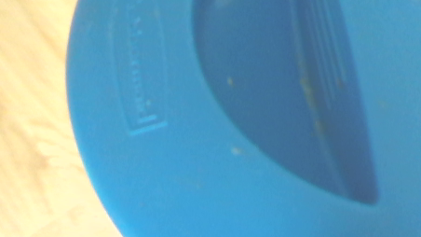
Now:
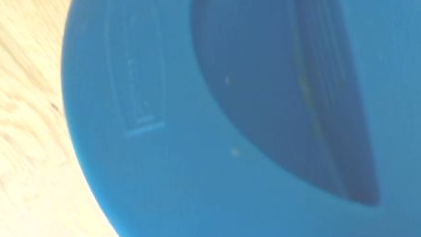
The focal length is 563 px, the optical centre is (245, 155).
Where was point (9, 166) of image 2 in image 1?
[80, 199]
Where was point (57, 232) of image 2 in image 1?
out of view
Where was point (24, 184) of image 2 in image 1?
[93, 218]
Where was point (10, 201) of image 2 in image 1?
[80, 235]
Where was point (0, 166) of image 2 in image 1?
[71, 199]
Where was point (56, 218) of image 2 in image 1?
out of view
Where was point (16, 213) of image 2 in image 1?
out of view
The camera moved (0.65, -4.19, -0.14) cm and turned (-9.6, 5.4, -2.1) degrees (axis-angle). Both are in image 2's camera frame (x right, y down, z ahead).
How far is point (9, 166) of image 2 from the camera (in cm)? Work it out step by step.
Match in image 1: (80, 199)
Lens distortion: small
Without the rotation = (80, 199) rotated by (9.6, -5.4, 2.1) degrees = (20, 97)
Disparity in y = 97 - 166 = -69 px
Pixels from centre = 97 - 155 = -58 px
Depth = (focal length * move down - pixels from centre * move ahead) / disparity = (563 * (-4.19) - (-58) * (-0.14)) / (-69) = (-2358.97 - 8.12) / (-69) = -2367.09 / (-69) = 34.3 cm
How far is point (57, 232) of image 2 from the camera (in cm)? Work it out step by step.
Match in image 1: out of view, so can't triangulate
Depth ~ 37.6 cm
